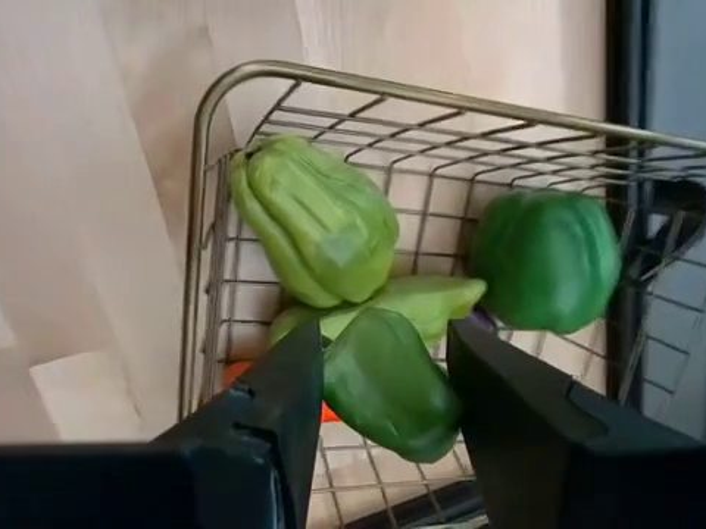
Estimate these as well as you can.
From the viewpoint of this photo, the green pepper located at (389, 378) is 9.8cm away.
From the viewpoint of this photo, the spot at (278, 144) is 21.2cm away.
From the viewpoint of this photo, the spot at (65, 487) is 3.5cm away.
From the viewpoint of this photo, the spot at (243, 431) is 6.1cm away.
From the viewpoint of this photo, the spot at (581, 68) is 30.9cm away.
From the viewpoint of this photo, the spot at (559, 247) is 26.4cm away.
